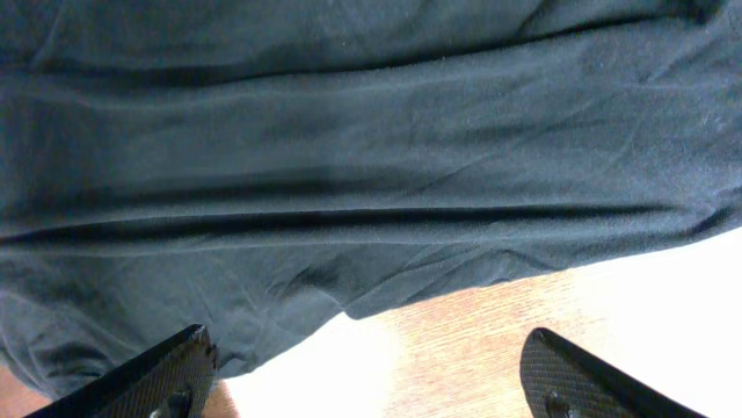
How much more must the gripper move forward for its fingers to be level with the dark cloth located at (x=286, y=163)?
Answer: ~0.16m
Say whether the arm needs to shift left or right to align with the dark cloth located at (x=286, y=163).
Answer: left
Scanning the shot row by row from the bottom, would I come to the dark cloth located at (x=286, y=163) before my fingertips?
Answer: no
